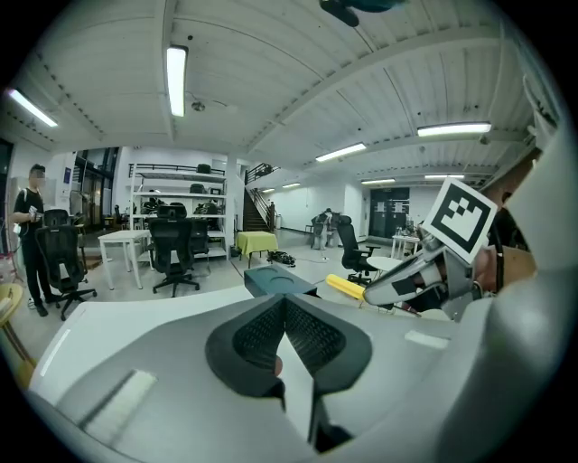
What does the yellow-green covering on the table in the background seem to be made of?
Fabric

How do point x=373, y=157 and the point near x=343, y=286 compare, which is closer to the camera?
The point near x=343, y=286.

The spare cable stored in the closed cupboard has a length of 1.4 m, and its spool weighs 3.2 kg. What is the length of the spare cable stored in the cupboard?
The spare cable is 1.4 m long.

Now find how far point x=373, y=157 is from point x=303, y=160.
2.09 meters.

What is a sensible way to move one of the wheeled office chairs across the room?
Roll it gently by its backrest

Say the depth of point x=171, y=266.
1.31 meters.

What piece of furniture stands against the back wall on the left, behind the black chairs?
A white shelving unit

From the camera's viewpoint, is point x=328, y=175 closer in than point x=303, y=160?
No.

